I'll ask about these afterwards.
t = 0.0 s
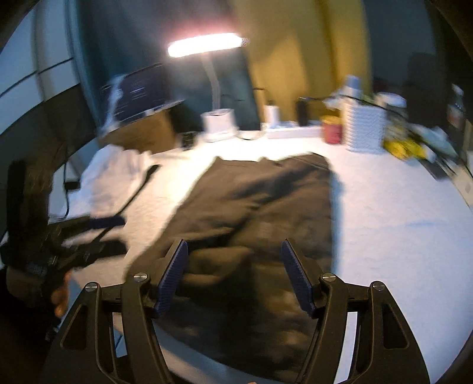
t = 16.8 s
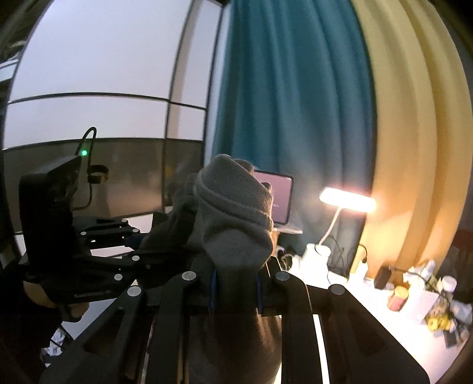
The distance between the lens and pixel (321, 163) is 0.49 m.
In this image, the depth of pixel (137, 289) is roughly 0.07 m.
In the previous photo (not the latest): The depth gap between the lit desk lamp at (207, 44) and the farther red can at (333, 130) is 0.08 m.
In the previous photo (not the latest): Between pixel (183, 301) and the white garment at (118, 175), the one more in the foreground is pixel (183, 301).
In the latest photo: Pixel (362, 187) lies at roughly 0.43 m from the camera.
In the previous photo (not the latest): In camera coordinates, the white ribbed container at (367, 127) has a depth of 0.32 m.
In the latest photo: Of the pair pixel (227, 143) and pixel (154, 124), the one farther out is pixel (227, 143).
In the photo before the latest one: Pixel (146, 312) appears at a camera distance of 0.06 m.
